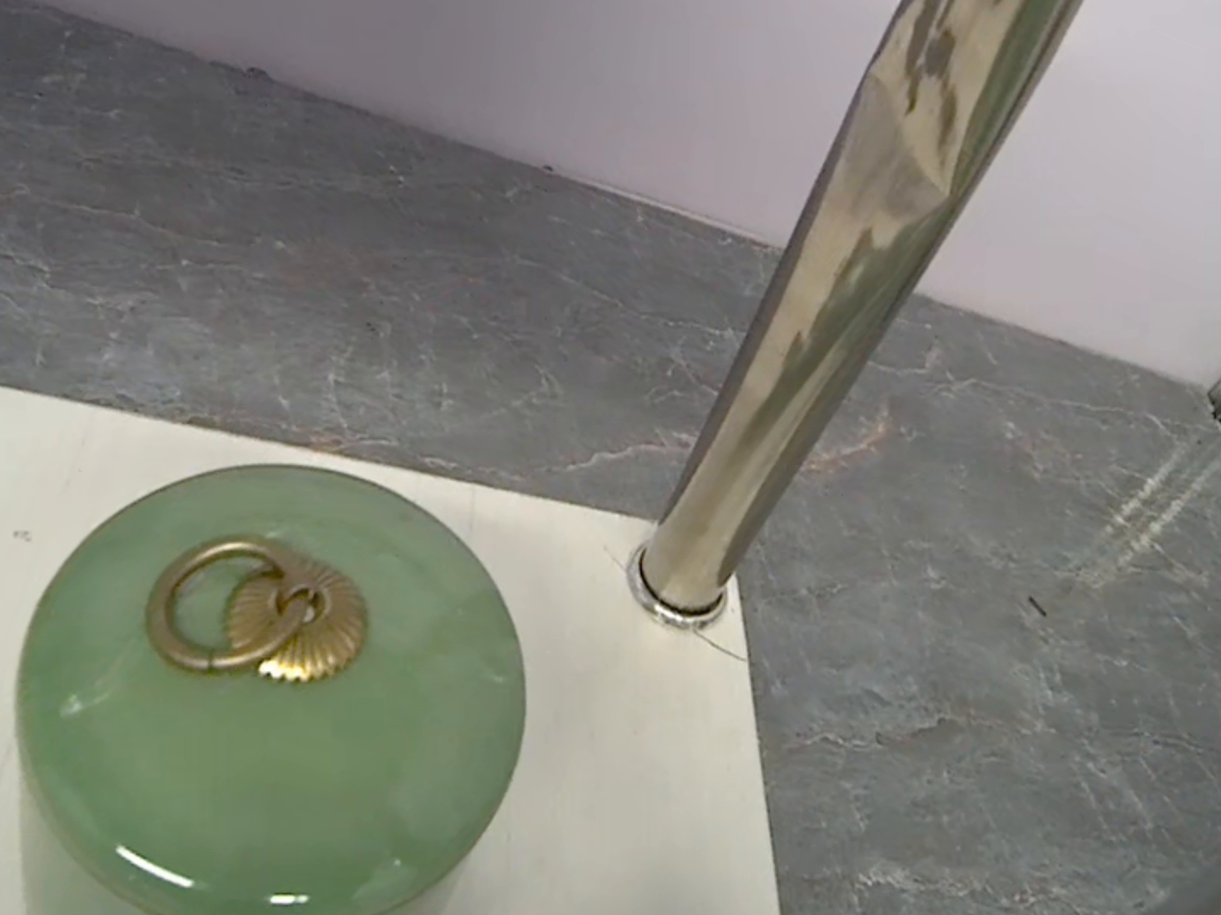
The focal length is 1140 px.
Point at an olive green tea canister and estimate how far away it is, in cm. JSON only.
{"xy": [269, 684], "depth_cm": 17.6}
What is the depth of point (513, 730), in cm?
19.5
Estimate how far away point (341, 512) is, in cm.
20.4
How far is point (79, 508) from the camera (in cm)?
29.5
